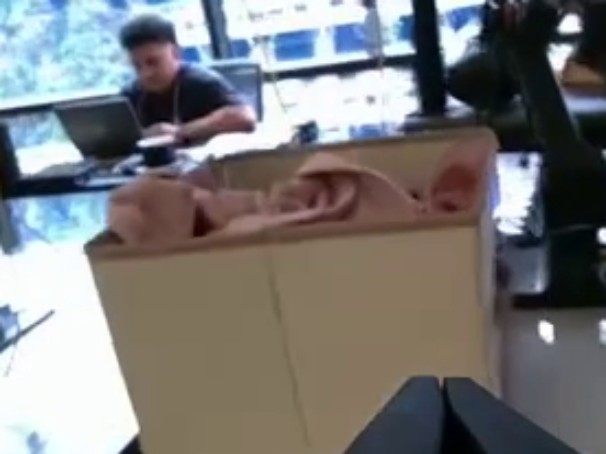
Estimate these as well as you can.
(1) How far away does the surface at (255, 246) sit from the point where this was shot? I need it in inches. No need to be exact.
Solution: 19in
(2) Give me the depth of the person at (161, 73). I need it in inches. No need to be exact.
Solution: 99in
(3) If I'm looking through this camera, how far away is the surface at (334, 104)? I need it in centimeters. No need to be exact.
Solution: 332cm
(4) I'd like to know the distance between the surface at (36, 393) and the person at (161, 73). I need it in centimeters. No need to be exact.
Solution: 125cm
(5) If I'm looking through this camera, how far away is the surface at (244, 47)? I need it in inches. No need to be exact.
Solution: 131in
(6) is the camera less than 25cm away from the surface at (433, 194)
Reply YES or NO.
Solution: NO
